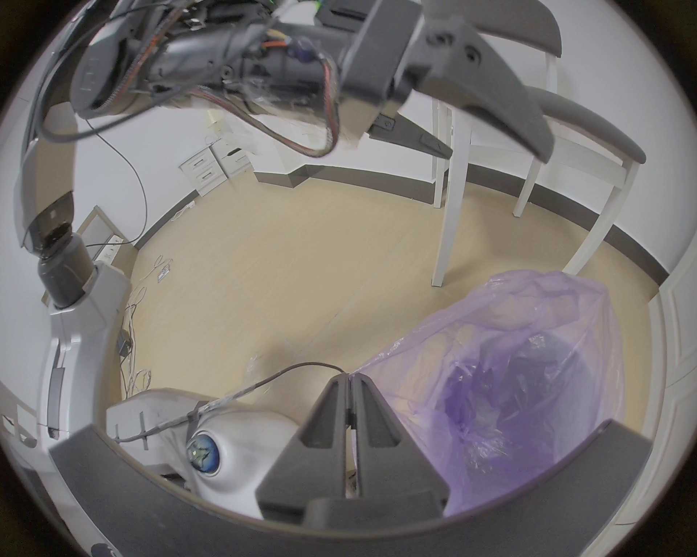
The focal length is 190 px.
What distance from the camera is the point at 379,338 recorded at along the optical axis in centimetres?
42.9

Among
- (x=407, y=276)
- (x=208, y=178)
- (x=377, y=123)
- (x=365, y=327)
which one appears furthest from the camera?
(x=208, y=178)

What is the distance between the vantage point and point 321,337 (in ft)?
1.520

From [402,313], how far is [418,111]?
62.7 centimetres

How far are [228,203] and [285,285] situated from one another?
1.106 meters

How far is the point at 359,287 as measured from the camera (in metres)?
0.529

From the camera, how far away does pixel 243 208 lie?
107.4 centimetres

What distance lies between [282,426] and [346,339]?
0.937 ft

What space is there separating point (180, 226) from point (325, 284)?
167.3 cm

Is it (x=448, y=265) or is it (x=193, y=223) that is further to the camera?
(x=193, y=223)

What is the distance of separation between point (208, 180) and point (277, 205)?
1497mm

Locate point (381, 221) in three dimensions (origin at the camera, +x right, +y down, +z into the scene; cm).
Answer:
(12.5, -21.8, 68.6)

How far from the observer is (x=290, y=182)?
103.3cm

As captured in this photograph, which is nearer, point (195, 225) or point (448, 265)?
point (448, 265)

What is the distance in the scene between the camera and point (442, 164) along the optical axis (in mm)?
530

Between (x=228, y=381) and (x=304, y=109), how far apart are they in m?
0.605

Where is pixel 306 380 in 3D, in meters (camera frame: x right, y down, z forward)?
(-0.097, 0.237, 0.399)

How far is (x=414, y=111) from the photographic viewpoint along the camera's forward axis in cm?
46.3

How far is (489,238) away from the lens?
1.723 ft

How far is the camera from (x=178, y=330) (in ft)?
1.893

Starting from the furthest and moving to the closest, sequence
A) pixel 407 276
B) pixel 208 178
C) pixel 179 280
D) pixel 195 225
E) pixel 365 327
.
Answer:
pixel 208 178
pixel 195 225
pixel 179 280
pixel 407 276
pixel 365 327

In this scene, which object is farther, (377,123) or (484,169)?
(484,169)

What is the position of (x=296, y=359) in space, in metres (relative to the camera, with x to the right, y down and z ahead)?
(-0.130, 0.203, 0.441)
